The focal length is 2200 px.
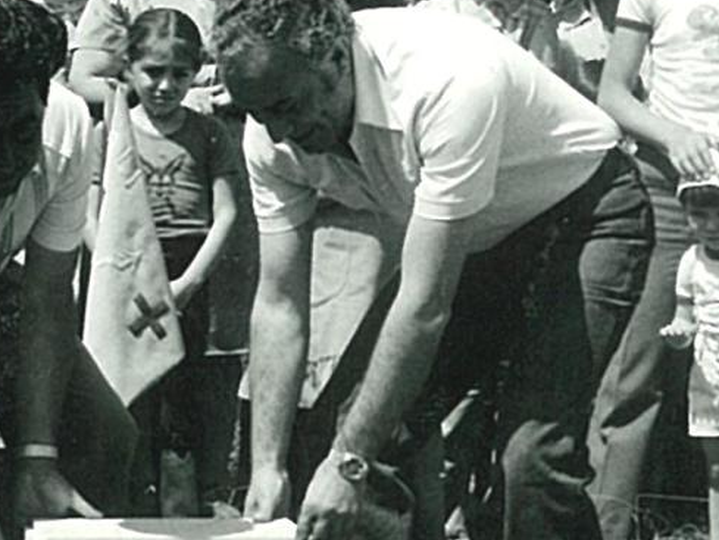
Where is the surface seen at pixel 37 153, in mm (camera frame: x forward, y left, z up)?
(4764, 701, 253)

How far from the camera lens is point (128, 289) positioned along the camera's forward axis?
5.39 m

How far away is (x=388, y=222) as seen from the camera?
16.9 feet

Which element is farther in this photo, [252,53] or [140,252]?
[140,252]

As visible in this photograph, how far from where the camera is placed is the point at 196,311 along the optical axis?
5.50 metres

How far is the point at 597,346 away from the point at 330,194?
2.31 ft

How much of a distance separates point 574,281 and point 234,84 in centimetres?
97

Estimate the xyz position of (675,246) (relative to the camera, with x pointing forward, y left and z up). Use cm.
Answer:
(563, -80, 6)

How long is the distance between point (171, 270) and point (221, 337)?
211 mm

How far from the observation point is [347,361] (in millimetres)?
5185

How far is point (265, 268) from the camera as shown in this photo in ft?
16.5

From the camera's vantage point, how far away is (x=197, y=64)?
217 inches

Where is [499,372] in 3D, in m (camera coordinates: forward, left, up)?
(5.08, -0.32, -0.24)

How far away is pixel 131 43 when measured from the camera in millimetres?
5487

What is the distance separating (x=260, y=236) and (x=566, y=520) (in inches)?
37.4

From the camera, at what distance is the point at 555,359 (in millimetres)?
5014

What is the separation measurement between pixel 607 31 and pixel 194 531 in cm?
188

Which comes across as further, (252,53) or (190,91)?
(190,91)

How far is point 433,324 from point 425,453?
2.47 feet

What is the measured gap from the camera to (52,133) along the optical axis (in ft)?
16.1
